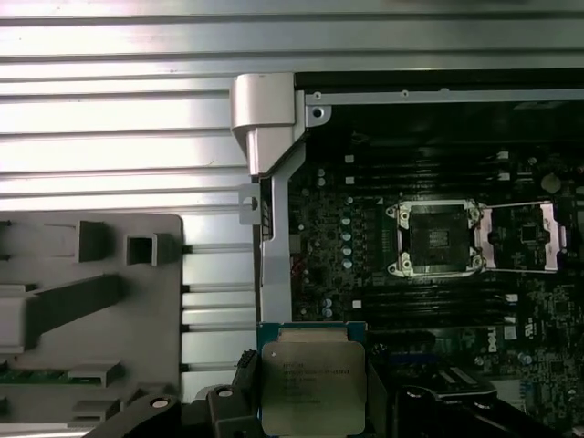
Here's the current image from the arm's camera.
(1) What's the distance from my viewpoint to the grey plastic fixture block at <83, 302> (m)? No need to be exact.
Solution: 0.30
(2) What's the distance from my viewpoint to pixel <41, 405> (m)? No need to be exact.
Solution: 0.35
(3) What's the distance from my viewpoint to the cpu at <312, 378> (m)? No need to be exact.
Solution: 0.15
